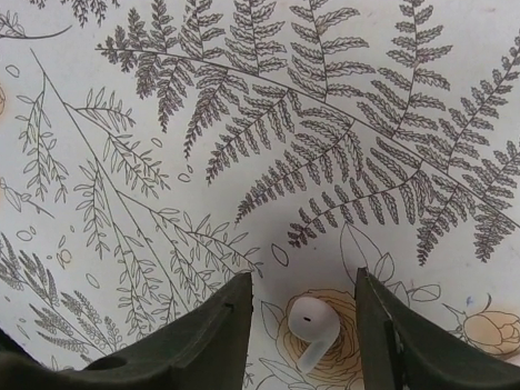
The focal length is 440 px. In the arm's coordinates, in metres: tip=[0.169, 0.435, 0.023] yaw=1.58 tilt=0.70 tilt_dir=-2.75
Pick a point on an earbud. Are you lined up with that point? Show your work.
Earbud: at (313, 322)
Going straight down, the gripper lands at: (312, 275)
Offset right in the image ≈ 0.005 m
Offset up in the image ≈ -0.012 m
Image right, in the arm's axes = (cos(yaw), sin(yaw)) = (cos(1.58), sin(1.58)) = (-0.009, 1.000)
Image up, in the arm's axes = (-sin(yaw), cos(yaw)) = (-1.000, -0.009)
Move = offset right × image right + offset up × image up = 0.005 × (-0.009, 1.000) + (-0.012) × (-1.000, -0.009) = (0.012, 0.005) m
Target = tip + move = (0.169, 0.435) + (0.012, 0.005) = (0.181, 0.440) m
Distance to move = √(0.012² + 0.005²) = 0.013 m
Lined up (within 0.02 m)? 0.013 < 0.02, so yes
